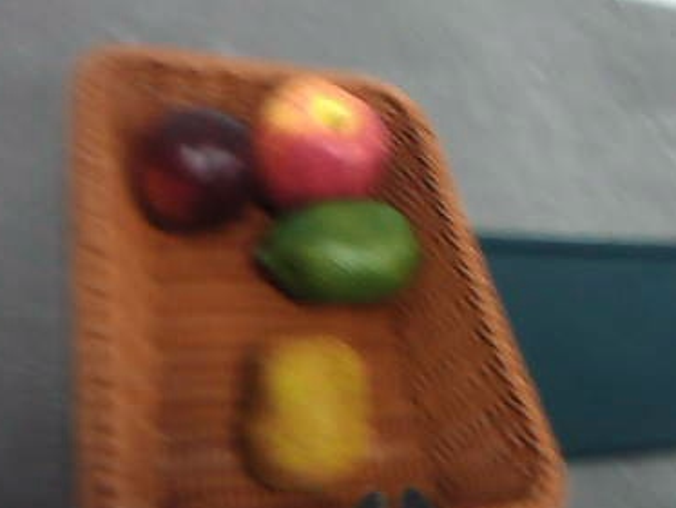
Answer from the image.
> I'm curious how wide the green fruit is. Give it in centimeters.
5.0cm
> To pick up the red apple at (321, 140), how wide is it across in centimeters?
6.9cm
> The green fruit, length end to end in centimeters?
8.2cm
